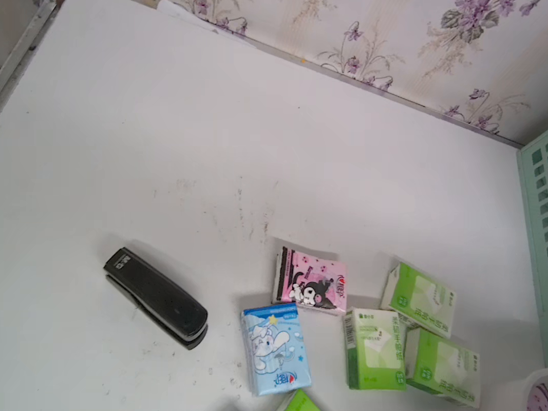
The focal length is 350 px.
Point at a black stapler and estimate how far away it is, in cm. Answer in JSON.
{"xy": [157, 298], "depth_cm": 29.4}
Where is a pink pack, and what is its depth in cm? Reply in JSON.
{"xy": [309, 281], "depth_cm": 34.9}
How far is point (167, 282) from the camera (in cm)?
30.0
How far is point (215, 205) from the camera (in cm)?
38.6
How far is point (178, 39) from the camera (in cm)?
46.0
